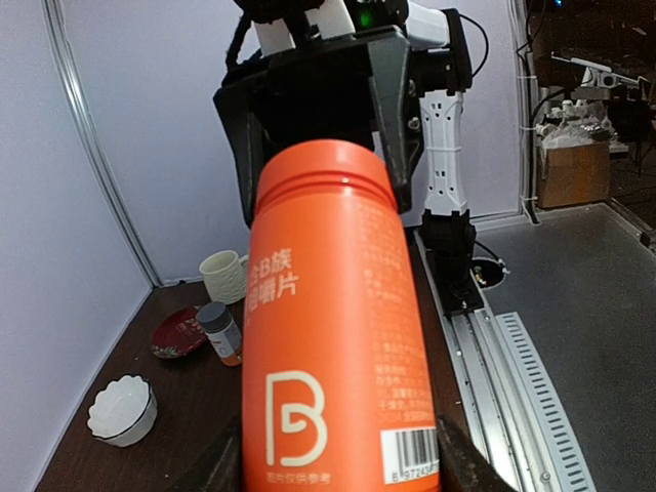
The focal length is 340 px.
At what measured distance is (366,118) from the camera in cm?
17.6

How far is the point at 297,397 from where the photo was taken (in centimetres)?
6.8

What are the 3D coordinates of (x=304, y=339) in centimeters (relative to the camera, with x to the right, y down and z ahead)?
(-0.7, 1.8, 7.5)

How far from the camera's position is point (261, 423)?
69mm

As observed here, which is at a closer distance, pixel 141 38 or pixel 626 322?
pixel 626 322

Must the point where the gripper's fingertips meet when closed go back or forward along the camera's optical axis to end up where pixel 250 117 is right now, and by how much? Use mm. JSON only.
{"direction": "forward", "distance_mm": 53}

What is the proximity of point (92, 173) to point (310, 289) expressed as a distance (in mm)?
911

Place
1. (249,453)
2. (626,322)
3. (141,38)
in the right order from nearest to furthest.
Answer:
(249,453) < (626,322) < (141,38)

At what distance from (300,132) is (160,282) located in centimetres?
89.0

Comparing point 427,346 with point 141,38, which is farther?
point 141,38

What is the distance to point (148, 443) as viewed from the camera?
17.04 inches

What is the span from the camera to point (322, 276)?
0.269 ft

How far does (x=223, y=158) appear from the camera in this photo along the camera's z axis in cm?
73.9

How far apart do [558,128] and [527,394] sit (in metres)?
0.623

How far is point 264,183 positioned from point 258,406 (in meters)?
0.067

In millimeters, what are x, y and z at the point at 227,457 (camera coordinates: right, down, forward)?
(-26, 48, 70)

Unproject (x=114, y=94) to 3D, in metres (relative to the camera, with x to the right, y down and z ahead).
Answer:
(-0.539, -0.391, 0.651)

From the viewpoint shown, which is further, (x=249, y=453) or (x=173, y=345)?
(x=173, y=345)

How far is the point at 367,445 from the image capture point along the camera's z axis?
0.203 ft

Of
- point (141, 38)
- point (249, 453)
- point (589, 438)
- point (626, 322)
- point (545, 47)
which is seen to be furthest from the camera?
point (141, 38)

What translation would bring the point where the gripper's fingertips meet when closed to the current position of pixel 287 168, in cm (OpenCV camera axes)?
(-1.6, -8.0, 0.8)

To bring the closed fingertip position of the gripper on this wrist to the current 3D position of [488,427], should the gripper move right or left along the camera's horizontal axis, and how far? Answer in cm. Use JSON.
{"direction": "right", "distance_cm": 18.5}

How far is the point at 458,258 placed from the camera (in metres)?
0.558

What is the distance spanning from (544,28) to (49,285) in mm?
1120

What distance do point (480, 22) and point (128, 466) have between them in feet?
3.359

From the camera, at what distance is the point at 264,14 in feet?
0.416

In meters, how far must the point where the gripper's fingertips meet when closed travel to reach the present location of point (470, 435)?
0.355
